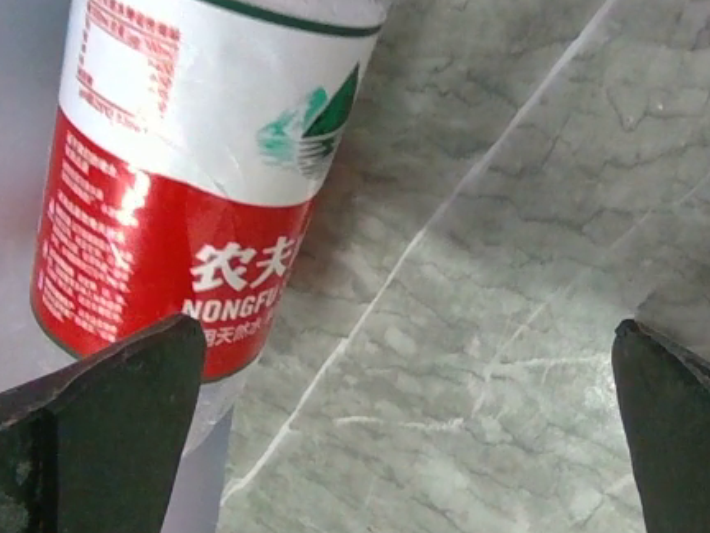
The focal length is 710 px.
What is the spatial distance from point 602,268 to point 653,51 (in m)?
0.046

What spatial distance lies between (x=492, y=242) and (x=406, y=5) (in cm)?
5.9

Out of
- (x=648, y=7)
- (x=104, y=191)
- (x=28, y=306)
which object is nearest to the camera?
(x=648, y=7)

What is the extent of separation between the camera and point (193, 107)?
13.8 centimetres

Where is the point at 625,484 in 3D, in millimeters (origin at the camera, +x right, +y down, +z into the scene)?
(62, 50, 157)

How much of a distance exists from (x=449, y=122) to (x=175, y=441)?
0.298ft

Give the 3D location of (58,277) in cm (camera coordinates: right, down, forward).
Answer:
(-6.5, 0.2, 16.6)

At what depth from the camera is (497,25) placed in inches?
5.95

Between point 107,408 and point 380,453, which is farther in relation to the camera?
point 380,453

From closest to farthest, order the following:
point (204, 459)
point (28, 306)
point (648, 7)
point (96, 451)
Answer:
point (96, 451), point (648, 7), point (28, 306), point (204, 459)

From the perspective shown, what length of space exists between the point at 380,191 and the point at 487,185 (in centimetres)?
3.2

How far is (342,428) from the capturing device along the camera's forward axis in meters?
0.213

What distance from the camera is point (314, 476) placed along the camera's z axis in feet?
0.744

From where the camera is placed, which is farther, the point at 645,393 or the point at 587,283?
the point at 587,283

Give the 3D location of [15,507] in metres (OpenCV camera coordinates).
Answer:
(-0.040, 0.028, 0.089)

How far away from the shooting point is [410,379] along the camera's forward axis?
19.1 centimetres

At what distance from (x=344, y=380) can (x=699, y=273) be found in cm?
10.7

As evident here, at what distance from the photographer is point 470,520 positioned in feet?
0.620

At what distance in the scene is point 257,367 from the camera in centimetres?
23.3

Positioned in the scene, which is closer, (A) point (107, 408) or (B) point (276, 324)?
(A) point (107, 408)

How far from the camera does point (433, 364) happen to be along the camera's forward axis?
0.185m

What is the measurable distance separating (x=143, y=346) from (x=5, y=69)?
0.278ft

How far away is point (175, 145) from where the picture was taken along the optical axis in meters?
0.142
